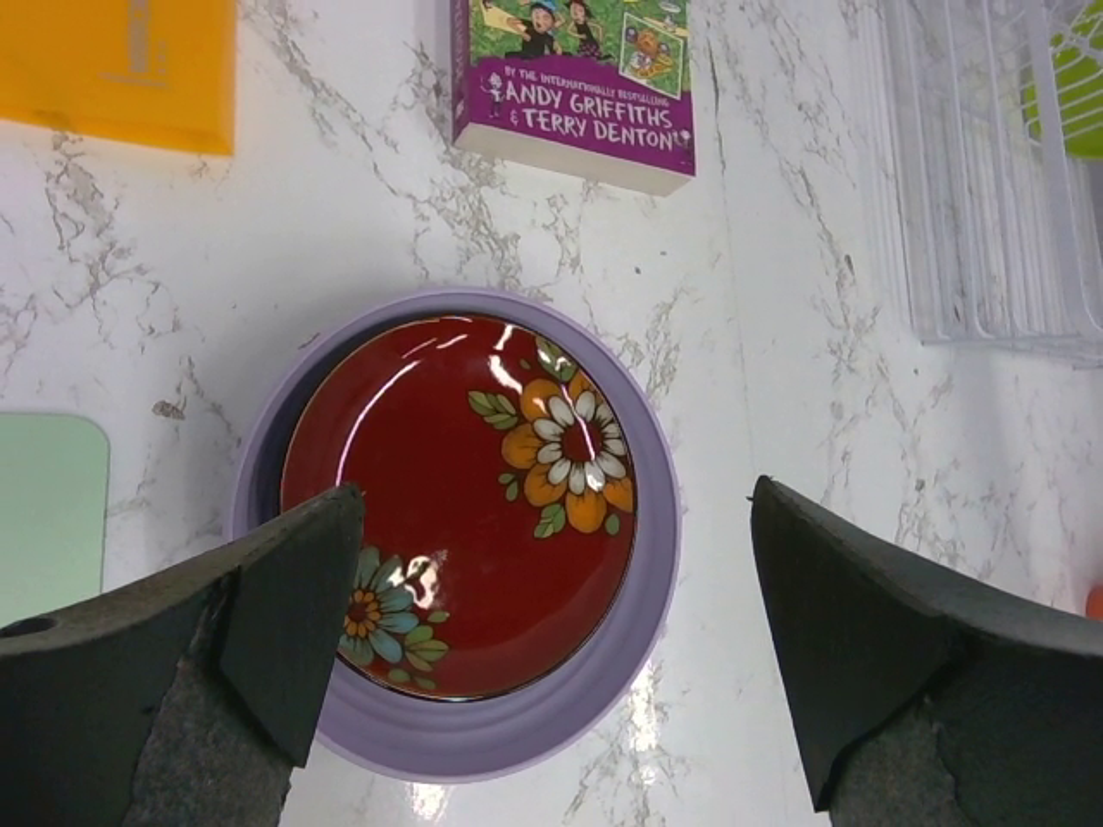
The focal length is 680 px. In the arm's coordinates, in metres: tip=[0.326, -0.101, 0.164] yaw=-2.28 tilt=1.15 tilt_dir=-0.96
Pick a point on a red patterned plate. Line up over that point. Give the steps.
Red patterned plate: pixel (457, 502)
Going straight down, the gripper lands at: (387, 527)
Gap right in the image ~ 0.029 m
Gap up in the image ~ 0.012 m
Image right, in the arm's axes = (cos(yaw), sin(yaw)) = (cos(-2.28), sin(-2.28)) = (-0.651, -0.759)
Image up, in the arm's axes = (-sin(yaw), cos(yaw)) = (0.759, -0.651)
Move = gap right * image right + gap up * image up = 0.029 * (-0.651, -0.759) + 0.012 * (0.759, -0.651) = (-0.010, -0.030) m
New position = tip + move = (0.326, -0.101) + (-0.010, -0.030) = (0.316, -0.131) m
Distance to move = sqrt((-0.010)**2 + (-0.030)**2) = 0.032 m
Lined up already (within 0.02 m)? 0.032 >= 0.02, so no
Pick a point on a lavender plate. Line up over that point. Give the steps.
Lavender plate: pixel (517, 745)
Going straight down, the gripper lands at: (387, 527)
Gap right in the image ~ 0.056 m
Gap up in the image ~ -0.087 m
Image right, in the arm's axes = (cos(yaw), sin(yaw)) = (cos(-2.28), sin(-2.28)) = (-0.651, -0.759)
Image up, in the arm's axes = (-sin(yaw), cos(yaw)) = (0.759, -0.651)
Move = gap right * image right + gap up * image up = 0.056 * (-0.651, -0.759) + (-0.087) * (0.759, -0.651) = (-0.102, 0.014) m
New position = tip + move = (0.326, -0.101) + (-0.102, 0.014) = (0.224, -0.087) m
Distance to move = sqrt((-0.102)**2 + 0.014**2) = 0.103 m
Lined up already (within 0.02 m)? 0.103 >= 0.02, so no
